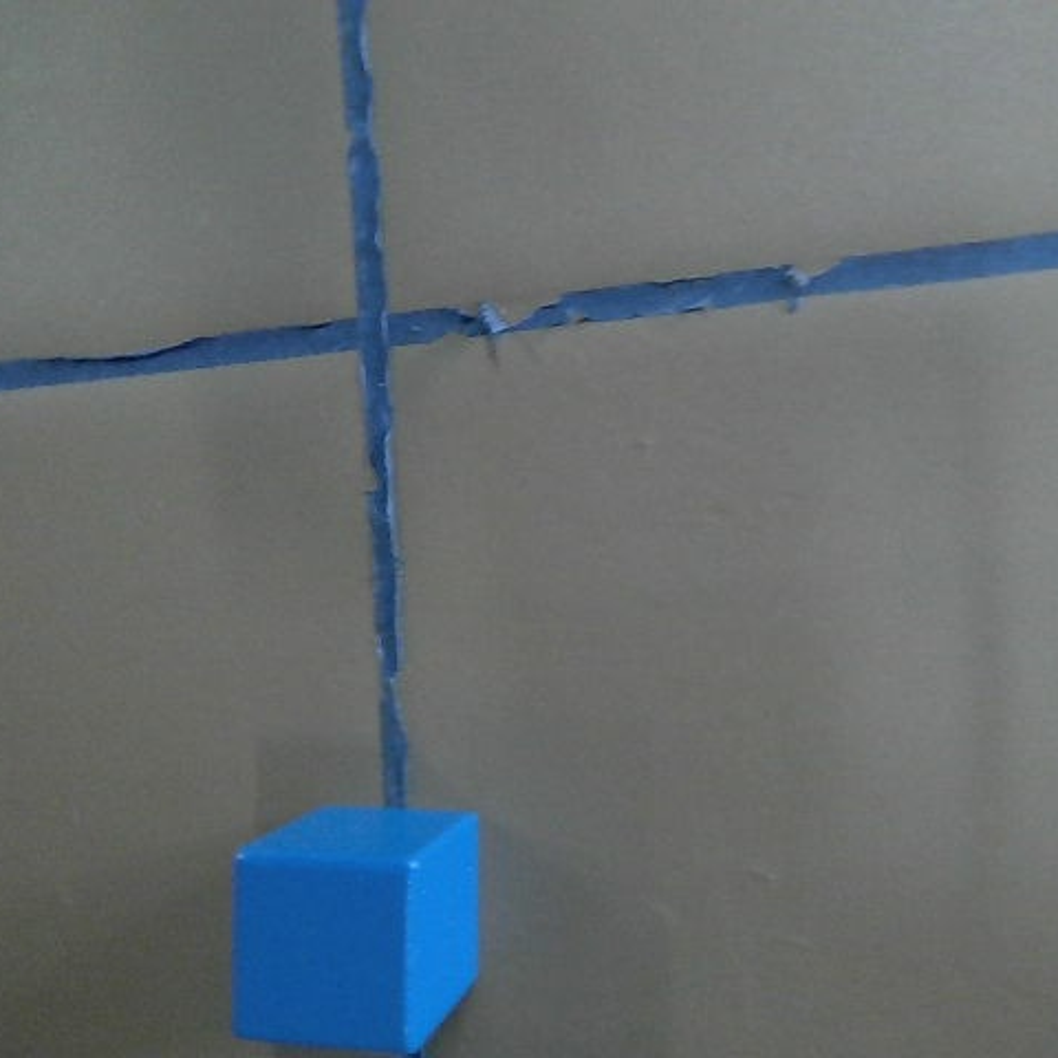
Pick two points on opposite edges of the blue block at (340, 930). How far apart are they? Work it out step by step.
Physical span ≈ 6.7 cm
Edge pixels: (234, 930), (477, 930)
Span in pixels = 477 - 234 = 243 px
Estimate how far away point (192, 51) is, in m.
0.32
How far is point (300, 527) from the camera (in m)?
0.31
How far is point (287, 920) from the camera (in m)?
0.26
